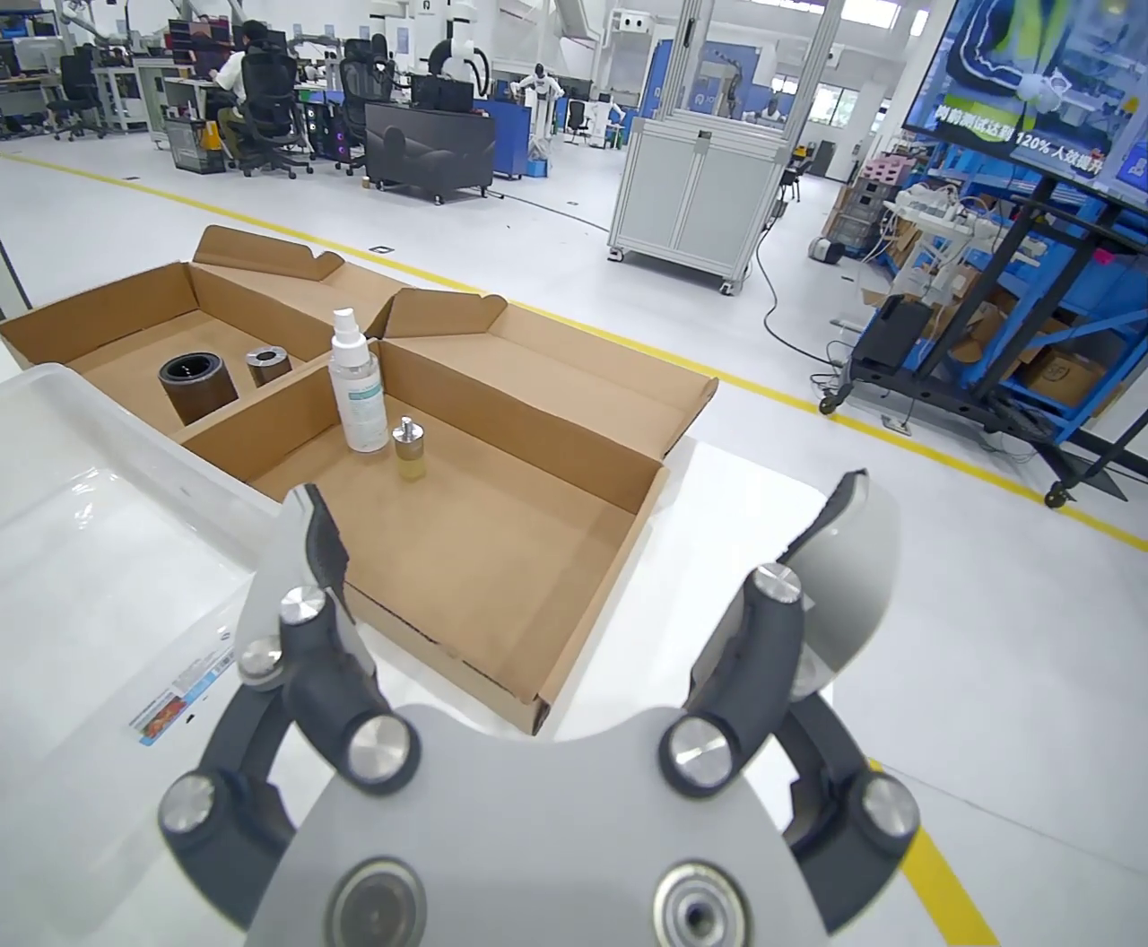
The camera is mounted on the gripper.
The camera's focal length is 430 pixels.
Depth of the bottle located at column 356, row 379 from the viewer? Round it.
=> 36 centimetres
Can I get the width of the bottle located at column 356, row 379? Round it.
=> 4 centimetres
